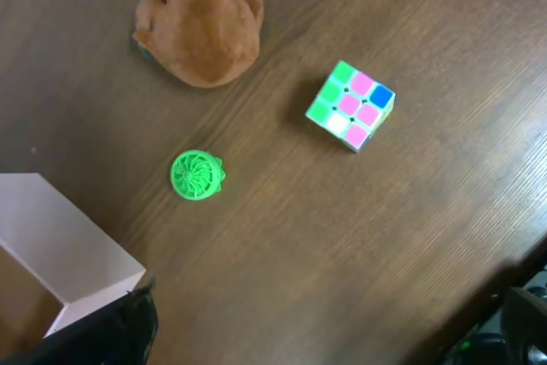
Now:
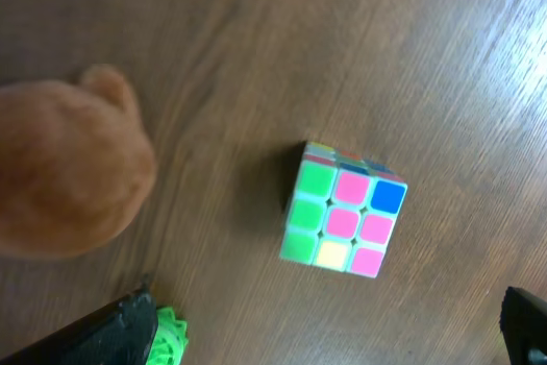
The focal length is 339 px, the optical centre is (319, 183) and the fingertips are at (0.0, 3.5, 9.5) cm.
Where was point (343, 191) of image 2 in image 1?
[356, 84]
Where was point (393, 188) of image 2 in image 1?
[385, 92]
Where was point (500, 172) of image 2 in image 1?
[471, 139]
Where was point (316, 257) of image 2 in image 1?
[327, 121]
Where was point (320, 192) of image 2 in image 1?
[342, 80]
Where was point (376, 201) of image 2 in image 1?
[373, 97]
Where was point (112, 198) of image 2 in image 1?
[232, 48]
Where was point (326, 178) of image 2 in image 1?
[349, 74]
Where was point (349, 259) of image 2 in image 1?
[346, 129]
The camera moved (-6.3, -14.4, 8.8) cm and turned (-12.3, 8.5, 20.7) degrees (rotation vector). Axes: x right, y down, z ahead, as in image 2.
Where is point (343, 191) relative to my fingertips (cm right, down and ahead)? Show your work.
In image 1: (356, 84)
Lens distortion: small
With the camera's turn undone = (356, 84) rotated by (12.3, -8.5, -20.7) degrees = (253, 1)
Disparity in y = 1 - 191 = -190 px
Pixels from centre = 1 - 183 = -182 px
Depth = (focal length * move down - pixels from centre * move ahead) / disparity = (339 * (-14.4) - (-182) * 8.8) / (-190) = (-4881.6 - (-1601.6)) / (-190) = -3280 / (-190) = 17.3 cm
Right of the camera = (x - centre x) * depth / focal length = (343 - 319) * 17.3 / 339 = 1.2 cm
Down from the camera = (y - centre y) * depth / focal length = (191 - 183) * 17.3 / 339 = 0.4 cm
Offset = (right, down, depth) - fingertips = (1.2, 0.4, 17.3) - (0.0, 3.5, 9.5) = (1.2, -3.1, 7.8) cm
If I closed now, would that point be between the fingertips? no
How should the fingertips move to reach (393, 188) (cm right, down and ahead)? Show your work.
In image 1: (385, 92)
Lens distortion: small
With the camera's turn undone = (385, 92) rotated by (12.3, -8.5, -20.7) degrees = (286, 1)
Disparity in y = 1 - 188 = -187 px
Pixels from centre = 1 - 183 = -182 px
Depth = (focal length * move down - pixels from centre * move ahead) / disparity = (339 * (-14.4) - (-182) * 8.8) / (-187) = (-4881.6 - (-1601.6)) / (-187) = -3280 / (-187) = 17.5 cm
Right of the camera = (x - centre x) * depth / focal length = (393 - 319) * 17.5 / 339 = 3.8 cm
Down from the camera = (y - centre y) * depth / focal length = (188 - 183) * 17.5 / 339 = 0.3 cm
Offset = (right, down, depth) - fingertips = (3.8, 0.3, 17.5) - (0.0, 3.5, 9.5) = (3.8, -3.2, 8.0) cm
If I closed now, would that point be between the fingertips? no
